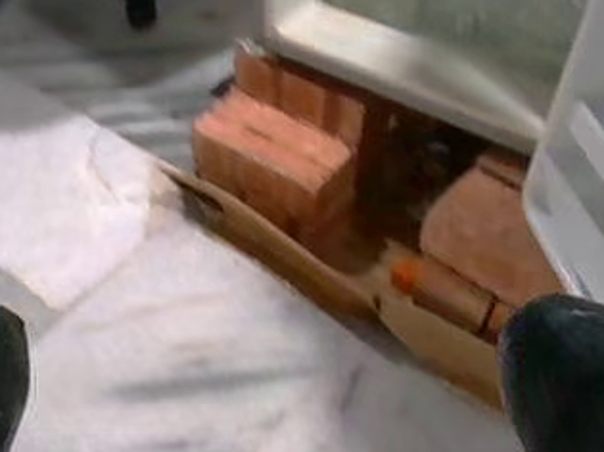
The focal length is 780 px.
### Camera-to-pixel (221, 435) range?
About 86.1 cm

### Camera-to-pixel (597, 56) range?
About 59.3 cm

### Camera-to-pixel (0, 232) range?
About 106.3 cm

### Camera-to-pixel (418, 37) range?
About 94.6 cm

